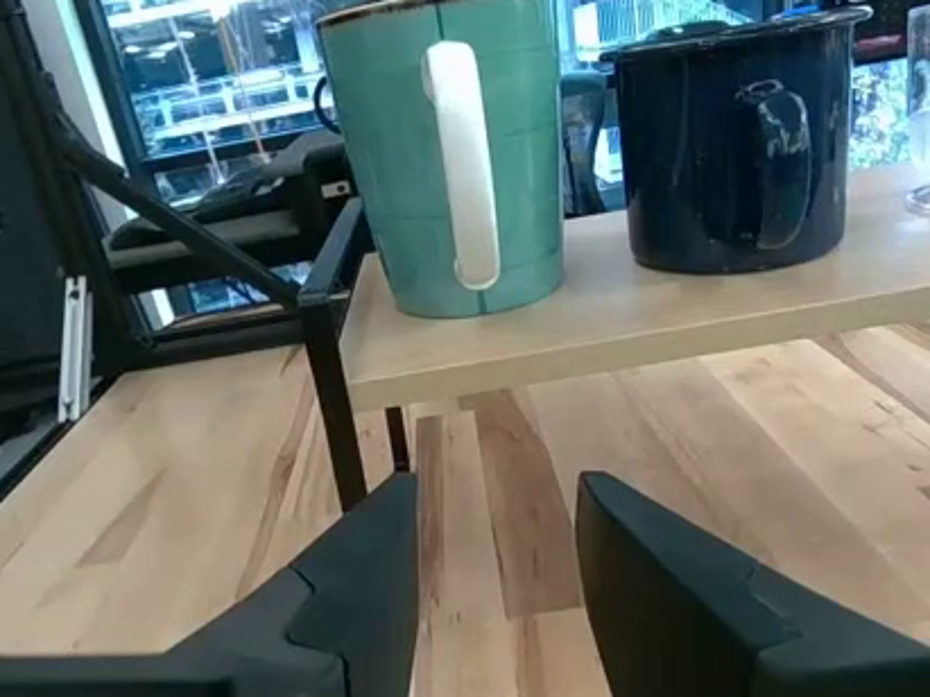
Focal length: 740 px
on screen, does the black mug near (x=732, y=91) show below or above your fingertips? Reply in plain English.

In the image, the black mug near (x=732, y=91) is above the fingertips.

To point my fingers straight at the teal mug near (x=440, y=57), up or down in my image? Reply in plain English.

The gripper, to aim squarely at the teal mug near (x=440, y=57), must move in the image up.

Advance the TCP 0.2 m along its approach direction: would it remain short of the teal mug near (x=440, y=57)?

no

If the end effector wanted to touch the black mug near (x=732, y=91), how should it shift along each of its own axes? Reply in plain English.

Along the gripper's own axes, the black mug near (x=732, y=91) is offset from the fingertips by 0.093 m right, 0.060 m up and 0.182 m forward.

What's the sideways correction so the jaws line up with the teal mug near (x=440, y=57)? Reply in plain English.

The off-center distance of the teal mug near (x=440, y=57) from the gripper centerline is 0.010 m left.

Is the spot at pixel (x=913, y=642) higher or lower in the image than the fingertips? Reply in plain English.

The spot at pixel (x=913, y=642) is lower in the image.

